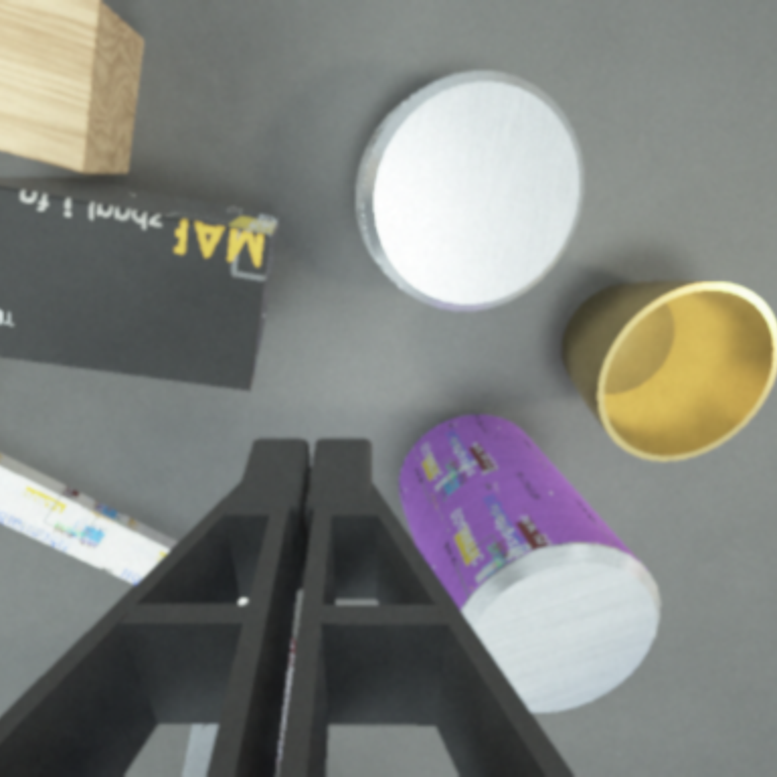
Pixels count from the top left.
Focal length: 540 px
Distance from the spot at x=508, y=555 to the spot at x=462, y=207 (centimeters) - 12.4 centimeters
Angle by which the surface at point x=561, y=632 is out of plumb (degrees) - 90°
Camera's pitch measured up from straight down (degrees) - 23°
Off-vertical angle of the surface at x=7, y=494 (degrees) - 90°
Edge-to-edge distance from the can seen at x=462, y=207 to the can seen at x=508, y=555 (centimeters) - 5.9 centimeters
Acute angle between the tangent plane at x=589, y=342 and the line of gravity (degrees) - 10°
